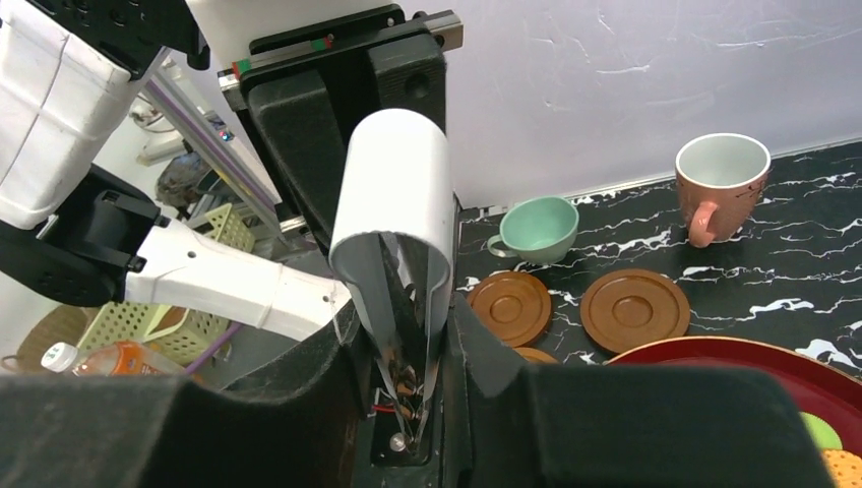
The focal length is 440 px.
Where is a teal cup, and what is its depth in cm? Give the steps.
Pixel: (537, 234)
Endpoints: (502, 222), (576, 235)
Size in pixels = √((576 - 502)² + (235 - 222)²) = 75 px
Actual size ≈ 9.4 cm
Distance = focal length × actual size / size in pixels = 440 × 9.4 / 75 = 55.1 cm
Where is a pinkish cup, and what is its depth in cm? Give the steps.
Pixel: (723, 162)
Endpoints: (723, 133), (723, 240)
Size in pixels = 240 - 133 = 107 px
Actual size ≈ 11.6 cm
Distance = focal length × actual size / size in pixels = 440 × 11.6 / 107 = 47.7 cm
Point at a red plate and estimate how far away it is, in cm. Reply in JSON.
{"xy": [824, 390], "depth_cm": 37.3}
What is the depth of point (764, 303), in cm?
44.0
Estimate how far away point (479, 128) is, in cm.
61.3
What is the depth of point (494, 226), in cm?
64.6
